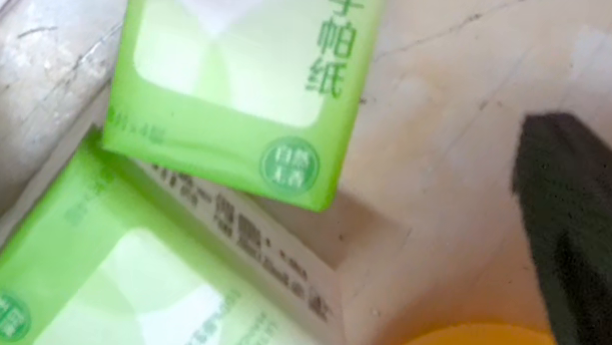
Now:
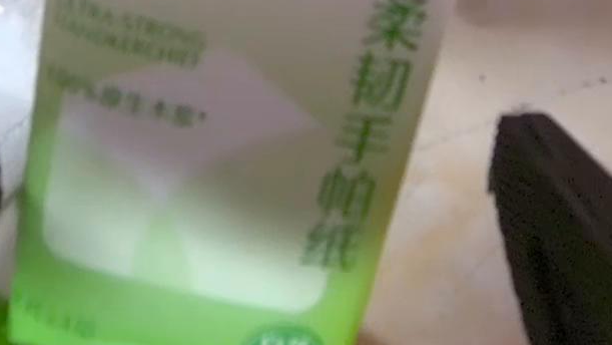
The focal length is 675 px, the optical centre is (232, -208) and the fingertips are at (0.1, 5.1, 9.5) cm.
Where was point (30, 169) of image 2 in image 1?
[128, 19]
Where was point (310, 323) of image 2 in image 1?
[310, 138]
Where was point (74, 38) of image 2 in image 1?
out of view
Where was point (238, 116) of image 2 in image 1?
out of view
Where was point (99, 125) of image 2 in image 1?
out of view
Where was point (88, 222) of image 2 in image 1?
[165, 52]
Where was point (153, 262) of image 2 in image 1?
[207, 84]
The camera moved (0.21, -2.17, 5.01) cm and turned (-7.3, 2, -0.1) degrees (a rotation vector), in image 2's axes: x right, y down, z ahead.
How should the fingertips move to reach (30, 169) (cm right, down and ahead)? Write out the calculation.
Same point in image 1: (128, 19)
Lens distortion: small
Corrected for the turn = (128, 19) rotated by (7.3, -2, 0.1) degrees = (107, -72)
Parallax in y = -72 - 169 = -241 px
Pixels from centre = -72 - (-208) = 136 px
Depth = (focal length * move down - pixels from centre * move ahead) / parallax = (675 * (-2.17) - 136 * 5.01) / (-241) = (-1464.75 - 681.36) / (-241) = -2146.11 / (-241) = 8.9 cm
Right of the camera: about -2.7 cm
Down from the camera: about 4.6 cm
Offset = (right, down, depth) - fingertips = (-2.7, 4.6, 8.9) - (0.1, 5.1, 9.5) = (-2.8, -0.5, -0.6) cm
Would the fingertips close on that exact spot? maybe
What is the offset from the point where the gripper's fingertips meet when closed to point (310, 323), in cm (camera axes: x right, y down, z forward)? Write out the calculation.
Same point in image 1: (310, 138)
Lens distortion: small
Corrected for the turn = (310, 138) rotated by (7.3, -2, 0.1) degrees = (282, 35)
Parallax in y = 35 - 323 = -288 px
Pixels from centre = 35 - (-208) = 243 px
Depth = (focal length * move down - pixels from centre * move ahead) / parallax = (675 * (-2.17) - 243 * 5.01) / (-288) = (-1464.75 - 1217.43) / (-288) = -2682.18 / (-288) = 9.3 cm
Right of the camera: about 1.1 cm
Down from the camera: about 6.8 cm
Offset = (right, down, depth) - fingertips = (1.1, 6.8, 9.3) - (0.1, 5.1, 9.5) = (1.0, 1.7, -0.2) cm
Would the fingertips close on that exact spot? maybe
